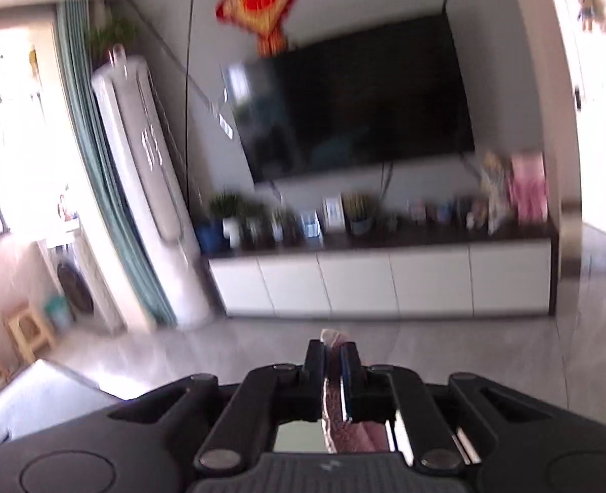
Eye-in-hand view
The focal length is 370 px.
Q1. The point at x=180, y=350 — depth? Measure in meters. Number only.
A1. 2.17

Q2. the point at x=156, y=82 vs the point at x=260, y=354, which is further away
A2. point at x=156, y=82

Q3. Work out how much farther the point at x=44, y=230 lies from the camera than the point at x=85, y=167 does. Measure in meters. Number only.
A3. 0.57

